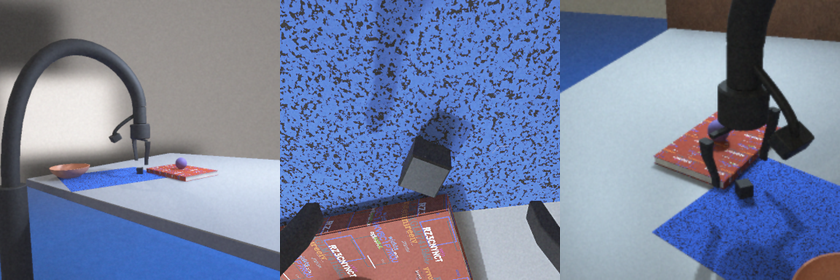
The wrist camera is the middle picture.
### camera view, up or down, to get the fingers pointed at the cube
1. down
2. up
2. up

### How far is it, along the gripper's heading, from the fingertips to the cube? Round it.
2 cm

